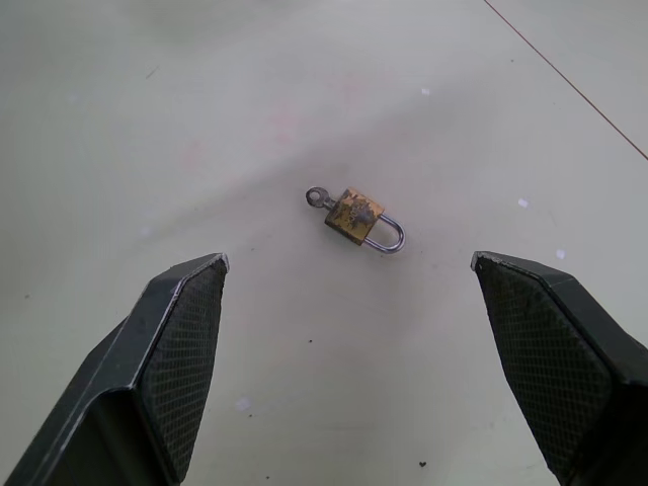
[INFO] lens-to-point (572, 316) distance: 6.5 centimeters
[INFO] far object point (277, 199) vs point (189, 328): point (277, 199)
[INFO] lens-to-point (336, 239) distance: 20.0 centimeters
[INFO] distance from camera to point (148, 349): 6.1 centimeters
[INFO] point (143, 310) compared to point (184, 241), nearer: point (143, 310)
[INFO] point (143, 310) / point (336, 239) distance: 13.8 centimeters
